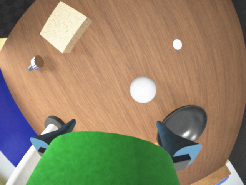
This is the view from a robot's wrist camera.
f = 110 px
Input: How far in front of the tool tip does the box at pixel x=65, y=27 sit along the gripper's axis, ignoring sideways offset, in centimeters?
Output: Roughly 12.3 centimeters ahead of the tips.
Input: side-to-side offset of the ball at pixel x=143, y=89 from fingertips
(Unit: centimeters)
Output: Best guess: 4.4 centimeters right.
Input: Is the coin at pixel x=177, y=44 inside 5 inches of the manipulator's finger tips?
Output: No.
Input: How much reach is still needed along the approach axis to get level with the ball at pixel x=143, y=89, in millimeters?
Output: It's 104 millimeters.
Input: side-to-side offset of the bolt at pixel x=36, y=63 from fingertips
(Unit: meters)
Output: 0.214 meters left.
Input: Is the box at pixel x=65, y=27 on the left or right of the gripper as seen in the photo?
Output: Left, judging by the image.
